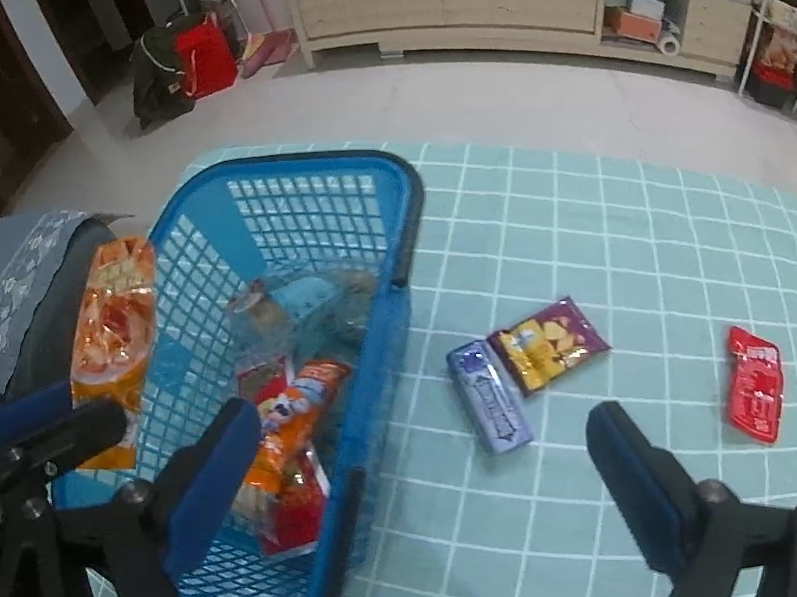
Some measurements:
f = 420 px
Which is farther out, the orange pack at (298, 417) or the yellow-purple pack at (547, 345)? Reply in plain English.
Seen from the camera, of the orange pack at (298, 417) and the yellow-purple pack at (547, 345) the further one is the yellow-purple pack.
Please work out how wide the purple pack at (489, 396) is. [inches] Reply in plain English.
Edge to edge, the purple pack at (489, 396) spans 1.2 in.
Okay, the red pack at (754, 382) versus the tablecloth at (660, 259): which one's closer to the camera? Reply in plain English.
Of the red pack at (754, 382) and the tablecloth at (660, 259), the one in front from the camera's view is the red pack.
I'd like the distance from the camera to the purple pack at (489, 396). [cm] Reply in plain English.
The estimated depth of the purple pack at (489, 396) from the camera is 25.3 cm.
